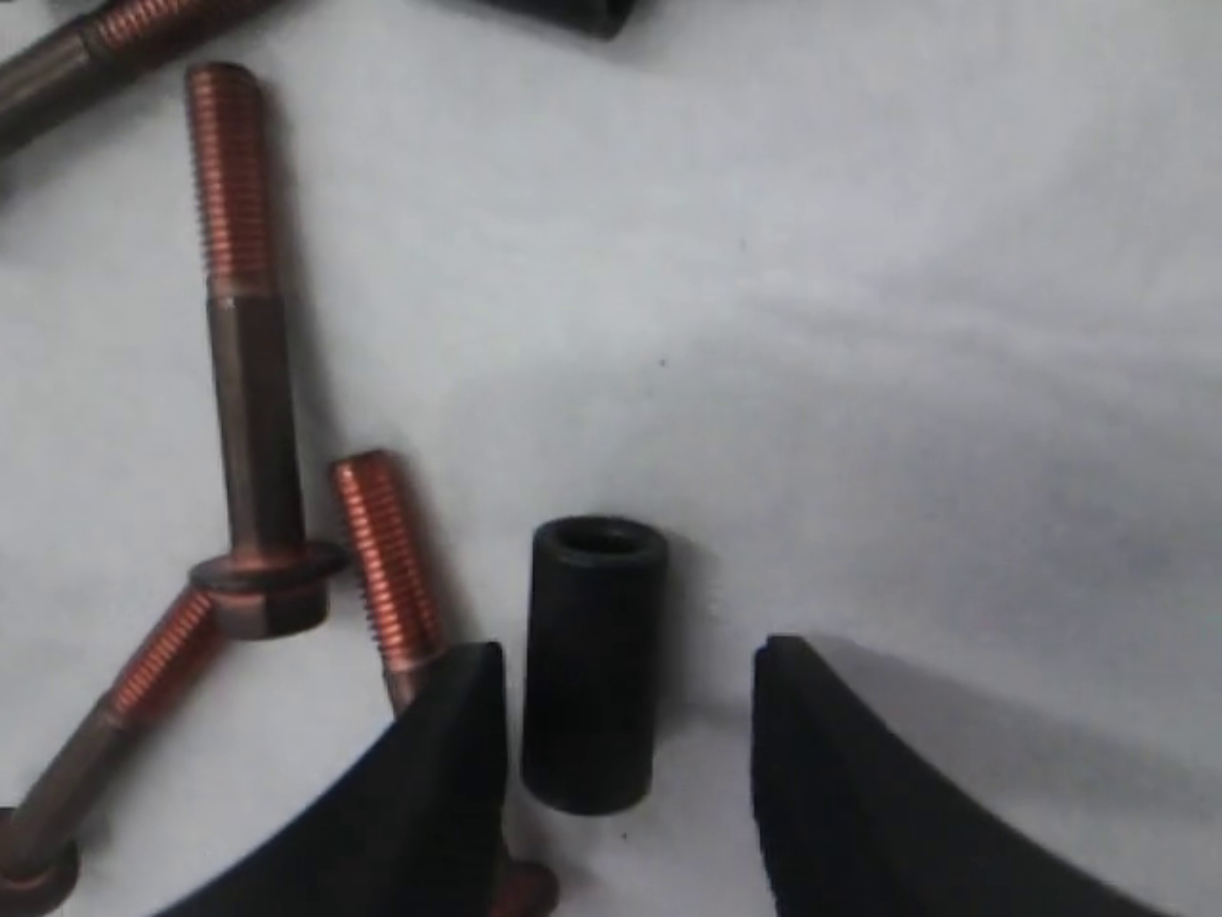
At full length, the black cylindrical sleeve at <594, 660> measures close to 0.036 metres.
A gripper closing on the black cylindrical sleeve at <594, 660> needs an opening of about 0.016 metres.
